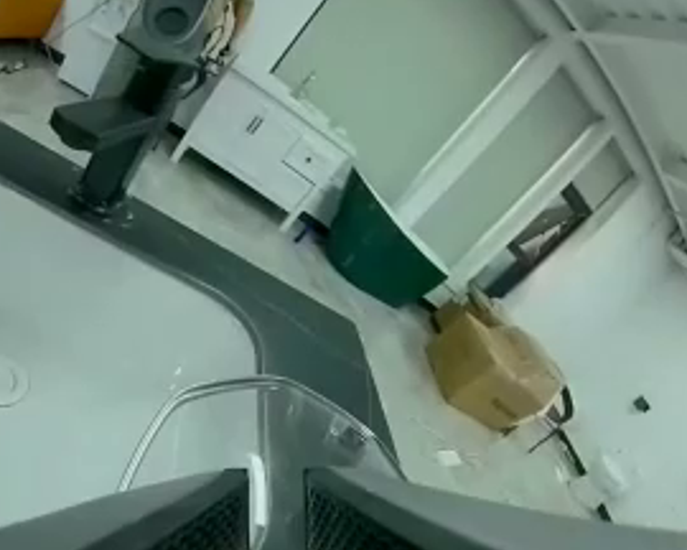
<question>How far are the spot at pixel <189, 350> and the spot at pixel <522, 278> from each other?
1. 4.55 m 2. 8.51 m</question>
<answer>1</answer>
<question>Looking at this photo, what's the depth of the spot at pixel <627, 278>?
1. 2.33 m 2. 15.27 m 3. 4.36 m 4. 8.16 m</question>
<answer>3</answer>
<question>The spot at pixel <431, 105> to the spot at pixel <349, 289>, how far?
1. 1.74 m 2. 0.89 m 3. 0.45 m</question>
<answer>1</answer>
<question>Looking at this photo, what's the depth of the spot at pixel <431, 105>?
1. 12.89 m 2. 25.84 m 3. 6.43 m 4. 3.21 m</question>
<answer>4</answer>
<question>Figure out whether the spot at pixel <349, 289> or the spot at pixel <522, 278> is nearer the camera.
1. the spot at pixel <522, 278> 2. the spot at pixel <349, 289></question>
<answer>2</answer>
<question>What is the distance between the camera and the spot at pixel <189, 350>?
1. 0.25 m 2. 0.79 m 3. 0.37 m 4. 0.54 m</question>
<answer>3</answer>
<question>Give me the depth of the spot at pixel <258, 220>.
1. 1.14 m 2. 4.18 m 3. 2.71 m 4. 1.76 m</question>
<answer>3</answer>
